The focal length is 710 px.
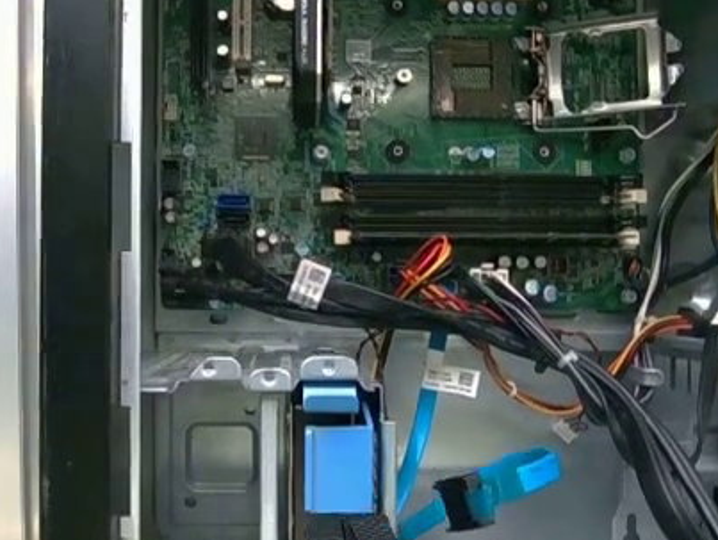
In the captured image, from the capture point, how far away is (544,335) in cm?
30.3

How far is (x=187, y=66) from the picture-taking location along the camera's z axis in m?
0.35

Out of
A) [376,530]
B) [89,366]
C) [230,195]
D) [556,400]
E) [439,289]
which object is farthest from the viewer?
[556,400]

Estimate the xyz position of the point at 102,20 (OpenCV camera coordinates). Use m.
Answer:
(-0.072, -0.070, 0.194)

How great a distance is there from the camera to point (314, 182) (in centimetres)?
35.7

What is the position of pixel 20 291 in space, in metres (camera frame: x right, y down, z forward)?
(-0.179, 0.011, 0.359)

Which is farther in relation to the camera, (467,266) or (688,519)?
(467,266)

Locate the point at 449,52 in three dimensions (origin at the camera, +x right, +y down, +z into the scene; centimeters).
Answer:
(4.6, -11.0, 36.5)

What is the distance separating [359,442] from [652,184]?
0.25m

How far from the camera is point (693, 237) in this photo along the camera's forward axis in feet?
1.26

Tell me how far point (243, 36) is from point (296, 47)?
66 mm

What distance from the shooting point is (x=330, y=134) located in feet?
1.18

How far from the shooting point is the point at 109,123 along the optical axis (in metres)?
0.19

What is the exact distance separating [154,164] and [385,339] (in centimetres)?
14.3

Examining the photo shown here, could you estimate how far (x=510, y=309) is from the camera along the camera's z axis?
313 mm

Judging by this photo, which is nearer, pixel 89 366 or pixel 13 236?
pixel 89 366

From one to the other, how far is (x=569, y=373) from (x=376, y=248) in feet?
0.36

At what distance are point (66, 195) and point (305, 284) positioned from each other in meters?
0.11

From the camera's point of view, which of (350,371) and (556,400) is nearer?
(350,371)

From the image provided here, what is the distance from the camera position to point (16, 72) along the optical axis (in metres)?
0.36

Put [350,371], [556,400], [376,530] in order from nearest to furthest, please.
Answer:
[376,530], [350,371], [556,400]

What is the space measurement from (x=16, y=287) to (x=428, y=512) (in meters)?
0.24

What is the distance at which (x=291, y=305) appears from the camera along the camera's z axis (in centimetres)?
29.2
